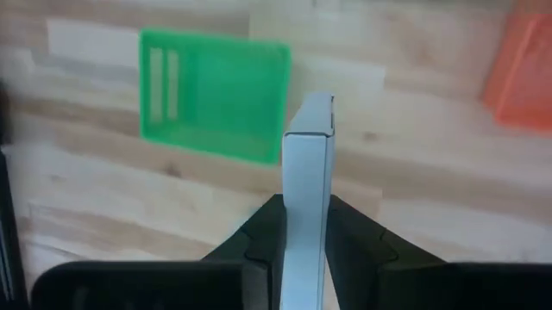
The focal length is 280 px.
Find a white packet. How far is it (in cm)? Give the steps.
Location: (307, 180)
Opposite edges: (284, 199), (328, 202)
Size in the image = √((328 − 284)² + (202 − 199)²) = 44 px
Actual size ≈ 1.5 cm
Depth = focal length × actual size ÷ size in the image = 280 × 1.5 ÷ 44 = 9.5 cm
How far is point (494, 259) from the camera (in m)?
0.31
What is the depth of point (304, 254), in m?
0.10
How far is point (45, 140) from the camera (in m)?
0.41
